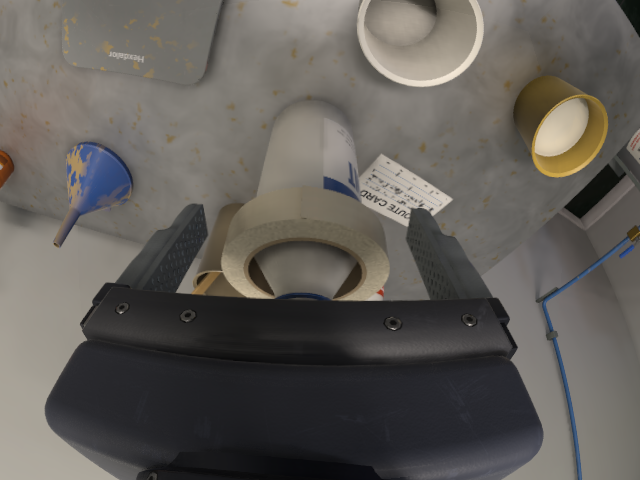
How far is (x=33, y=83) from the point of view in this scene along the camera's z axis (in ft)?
0.736

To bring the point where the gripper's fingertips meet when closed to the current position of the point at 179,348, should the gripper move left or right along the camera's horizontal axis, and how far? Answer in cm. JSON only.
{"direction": "left", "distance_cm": 2.4}

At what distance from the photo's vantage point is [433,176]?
356 millimetres

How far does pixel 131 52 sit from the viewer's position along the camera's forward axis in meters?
0.213

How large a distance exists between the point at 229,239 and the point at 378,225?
0.302ft

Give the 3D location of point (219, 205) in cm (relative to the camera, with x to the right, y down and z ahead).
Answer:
(-13.6, -4.7, 40.1)

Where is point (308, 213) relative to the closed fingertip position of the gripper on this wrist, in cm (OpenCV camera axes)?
(0.2, -0.4, -0.2)

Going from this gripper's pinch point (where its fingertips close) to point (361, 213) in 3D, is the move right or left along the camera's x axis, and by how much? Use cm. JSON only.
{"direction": "right", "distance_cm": 3.2}

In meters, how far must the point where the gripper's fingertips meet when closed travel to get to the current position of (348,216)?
0.024

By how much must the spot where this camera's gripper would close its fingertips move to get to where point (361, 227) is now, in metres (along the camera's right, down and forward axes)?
(0.031, 0.003, 0.008)

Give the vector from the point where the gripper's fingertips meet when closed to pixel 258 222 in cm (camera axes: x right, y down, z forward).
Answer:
(-2.6, 0.1, 0.3)

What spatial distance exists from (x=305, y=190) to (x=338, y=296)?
0.302ft

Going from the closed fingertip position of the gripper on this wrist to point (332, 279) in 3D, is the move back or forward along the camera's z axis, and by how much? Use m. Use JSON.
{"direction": "forward", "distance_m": 0.025}

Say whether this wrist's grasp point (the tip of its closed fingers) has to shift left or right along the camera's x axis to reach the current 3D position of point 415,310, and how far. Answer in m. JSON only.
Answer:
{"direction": "right", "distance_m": 0.032}

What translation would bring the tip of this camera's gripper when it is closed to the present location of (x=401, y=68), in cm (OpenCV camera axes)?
(6.9, -11.9, 3.9)

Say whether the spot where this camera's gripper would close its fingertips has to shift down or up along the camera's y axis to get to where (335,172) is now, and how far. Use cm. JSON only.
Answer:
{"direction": "up", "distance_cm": 3.7}

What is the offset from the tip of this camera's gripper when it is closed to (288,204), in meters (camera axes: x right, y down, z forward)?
(-0.010, -0.009, 0.004)

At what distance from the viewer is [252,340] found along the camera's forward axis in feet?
0.215

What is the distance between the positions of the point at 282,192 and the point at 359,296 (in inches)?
3.92

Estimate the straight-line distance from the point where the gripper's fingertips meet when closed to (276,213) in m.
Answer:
0.017
